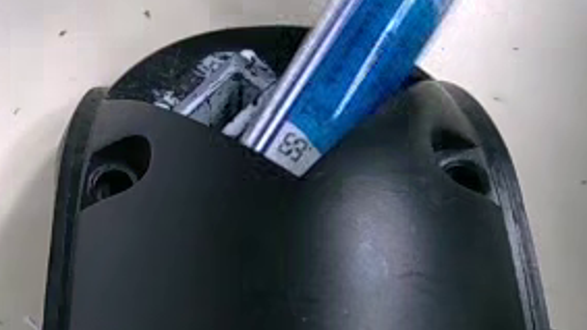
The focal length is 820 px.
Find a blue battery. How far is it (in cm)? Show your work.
Position in the image: (355, 61)
Opposite edges: (321, 16), (410, 74)
Span in the image = √((410 − 321)² + (74 − 16)²) = 106 px
True span ≈ 1.4 cm
Distance = focal length × true span ÷ span in the image = 820 × 1.4 ÷ 106 = 10.8 cm
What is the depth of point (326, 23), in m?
0.107
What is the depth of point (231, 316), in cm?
8.8
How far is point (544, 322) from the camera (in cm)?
9.4
